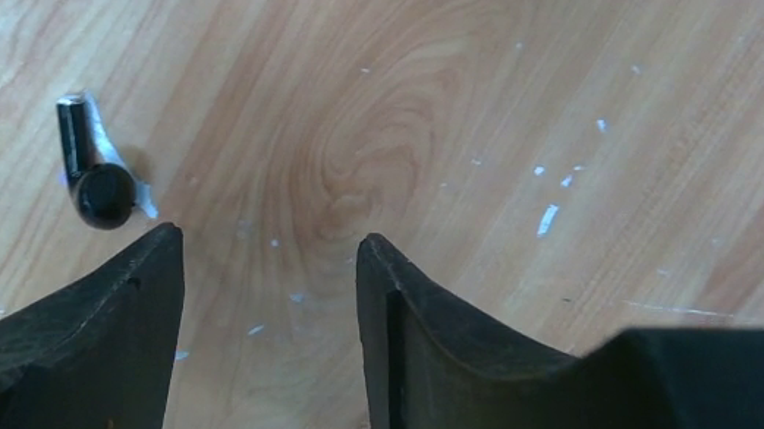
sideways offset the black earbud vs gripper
Left by 3.8 centimeters.
